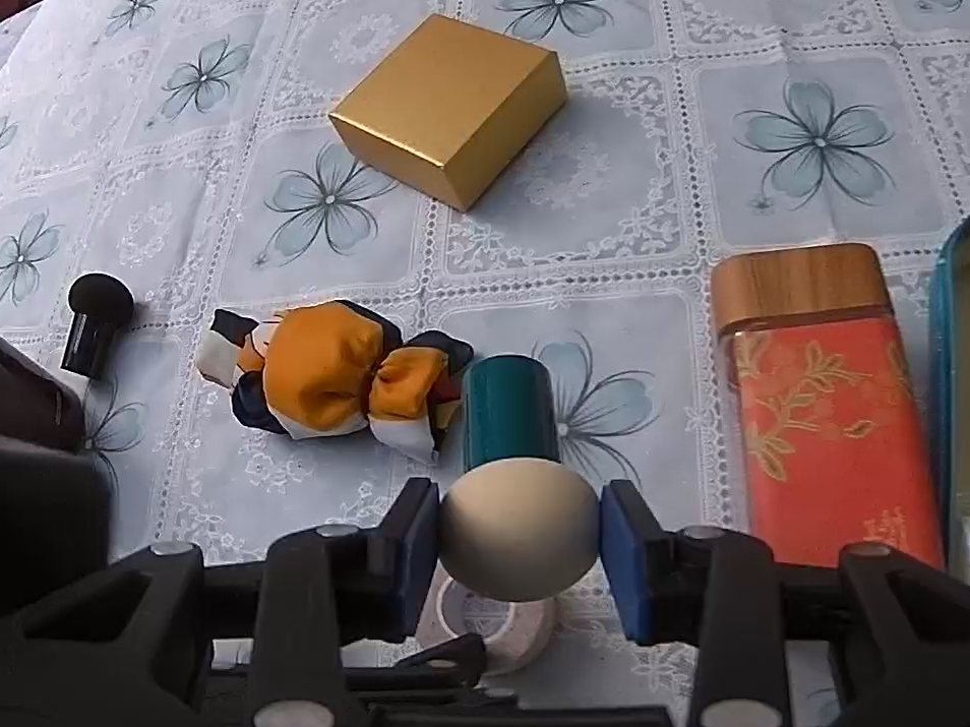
Can you tell whether the gold box at column 442, row 115 is broader than 200 mm? Answer: No
What is the distance between the camera and the gold box at column 442, row 115? No need to be exact. Answer: Roughly 359 mm
distance the gold box at column 442, row 115 and the tape roll at column 516, row 643
No need to be exact. Answer: Roughly 241 mm
Camera distance of the tape roll at column 516, row 643? No need to be exact. Answer: Roughly 250 mm
